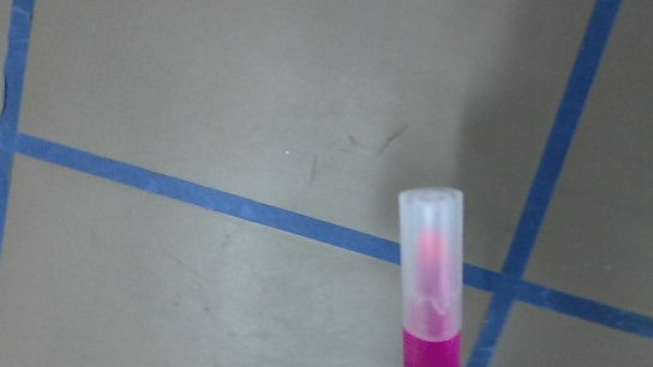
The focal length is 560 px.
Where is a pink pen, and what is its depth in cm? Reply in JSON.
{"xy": [430, 210], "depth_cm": 14.2}
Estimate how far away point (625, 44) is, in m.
0.232
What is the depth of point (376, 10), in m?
0.235
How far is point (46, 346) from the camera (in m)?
0.282
